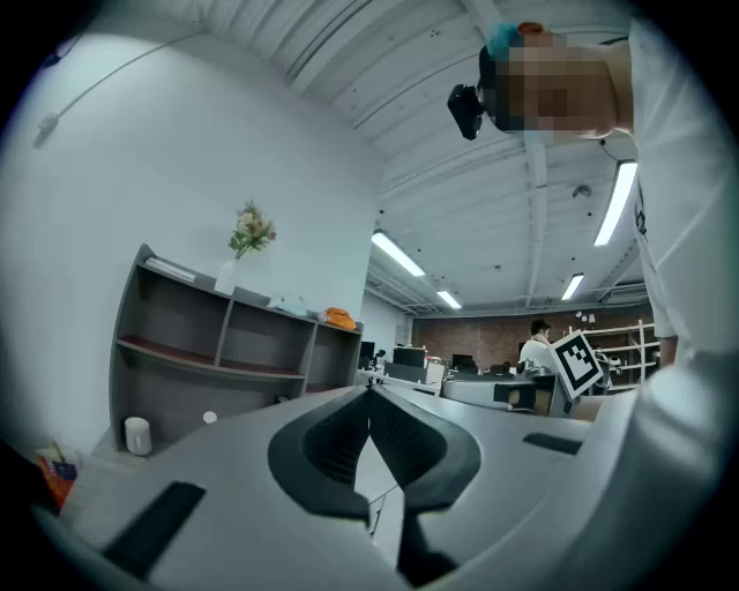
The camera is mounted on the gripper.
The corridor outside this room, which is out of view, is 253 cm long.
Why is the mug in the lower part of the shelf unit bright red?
The mug there is actually white, not red.
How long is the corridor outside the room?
253 cm
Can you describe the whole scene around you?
You are in a large room with a white beamed ceiling, bright strip lights and a brick wall at the far end. A grey shelf unit stands against the white wall on the left, with a vase of flowers on top and a white mug in its lower part. On the right, one person is close by with a device on their head, and another is further back near some desks.
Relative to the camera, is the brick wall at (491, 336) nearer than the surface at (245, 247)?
No
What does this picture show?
It shows a fisheye view past a gripper's dark jaws into an office-like room, with a grey shelf unit by a white wall and people on the right.
